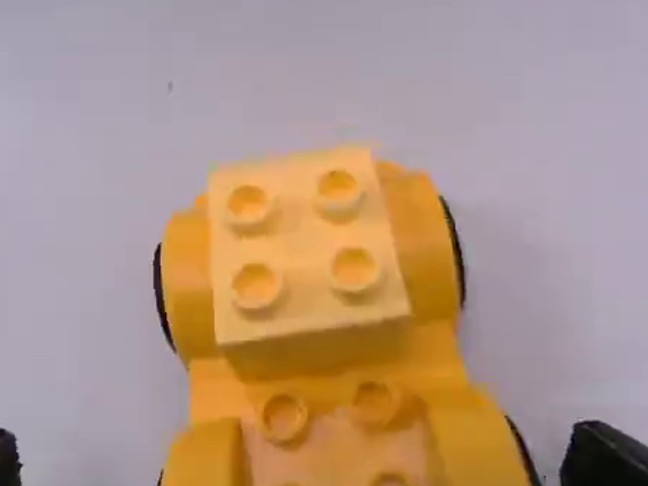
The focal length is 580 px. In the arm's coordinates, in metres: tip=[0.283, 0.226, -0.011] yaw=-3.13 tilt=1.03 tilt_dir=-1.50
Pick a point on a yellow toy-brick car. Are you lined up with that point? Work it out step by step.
Yellow toy-brick car: pixel (342, 461)
Spot straight below the gripper: (295, 459)
Error right in the picture ~ 0.007 m
Error up in the picture ~ 0.000 m
Picture right, in the arm's axes = (cos(yaw), sin(yaw)) = (cos(-3.13), sin(-3.13)) = (-1.000, -0.012)
Picture up, in the arm's axes = (-sin(yaw), cos(yaw)) = (0.012, -1.000)
Move = error right * picture right + error up * picture up = 0.007 * (-1.000, -0.012) + 0.000 * (0.012, -1.000) = (-0.007, 0.000) m
Target = tip + move = (0.283, 0.226) + (-0.007, 0.000) = (0.276, 0.226) m
Distance to move = sqrt((-0.007)**2 + 0.000**2) = 0.007 m
Lined up (within 0.02 m)? 0.007 < 0.02, so yes
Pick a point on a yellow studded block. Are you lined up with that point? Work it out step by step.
Yellow studded block: pixel (304, 248)
Spot straight below the gripper: (295, 459)
Error right in the picture ~ 0.003 m
Error up in the picture ~ 0.031 m
Picture right, in the arm's axes = (cos(yaw), sin(yaw)) = (cos(-3.13), sin(-3.13)) = (-1.000, -0.012)
Picture up, in the arm's axes = (-sin(yaw), cos(yaw)) = (0.012, -1.000)
Move = error right * picture right + error up * picture up = 0.003 * (-1.000, -0.012) + 0.031 * (0.012, -1.000) = (-0.003, -0.031) m
Target = tip + move = (0.283, 0.226) + (-0.003, -0.031) = (0.280, 0.195) m
Distance to move = sqrt((-0.003)**2 + (-0.031)**2) = 0.031 m
Lined up (within 0.02 m)? 0.031 >= 0.02, so no
